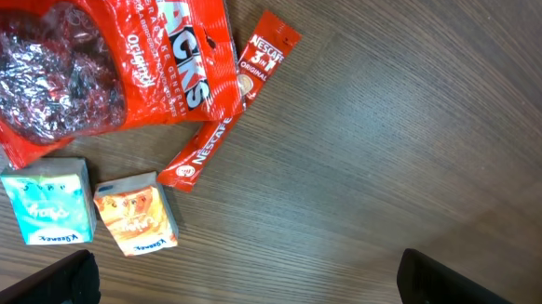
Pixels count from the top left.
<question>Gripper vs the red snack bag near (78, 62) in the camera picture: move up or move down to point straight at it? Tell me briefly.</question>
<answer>That's a move up.</answer>
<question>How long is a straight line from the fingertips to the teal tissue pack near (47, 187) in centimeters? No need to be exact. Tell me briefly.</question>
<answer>About 19 cm from the teal tissue pack near (47, 187).</answer>
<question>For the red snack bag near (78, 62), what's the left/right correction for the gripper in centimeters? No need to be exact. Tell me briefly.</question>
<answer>Around 9 cm left.</answer>
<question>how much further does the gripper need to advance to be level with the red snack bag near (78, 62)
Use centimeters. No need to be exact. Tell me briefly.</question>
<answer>10 cm from the fingertips.</answer>
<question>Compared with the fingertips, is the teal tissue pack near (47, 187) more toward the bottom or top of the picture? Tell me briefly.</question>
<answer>The teal tissue pack near (47, 187) is closer to the top edge than the fingertips.</answer>
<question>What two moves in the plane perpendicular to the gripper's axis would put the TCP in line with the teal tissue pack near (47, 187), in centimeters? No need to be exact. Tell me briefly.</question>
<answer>You'd move 14 cm left and 4 cm down.</answer>
